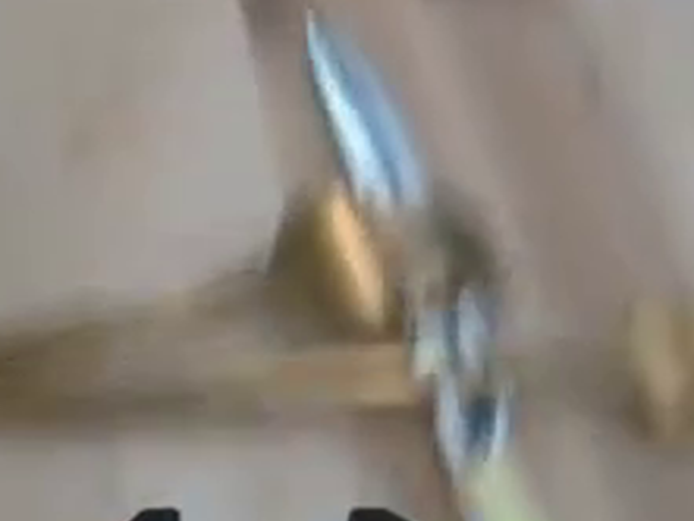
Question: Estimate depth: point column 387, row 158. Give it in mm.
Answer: It's roughly 216 millimeters from the lens.

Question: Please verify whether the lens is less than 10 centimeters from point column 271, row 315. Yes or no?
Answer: no

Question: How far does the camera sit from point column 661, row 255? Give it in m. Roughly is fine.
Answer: 0.22 meters.

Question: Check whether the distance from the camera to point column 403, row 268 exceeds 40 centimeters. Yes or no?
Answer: no

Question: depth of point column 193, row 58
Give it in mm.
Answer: The depth is 219 millimeters.

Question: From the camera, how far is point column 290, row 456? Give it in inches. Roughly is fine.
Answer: Looks like 7 inches.

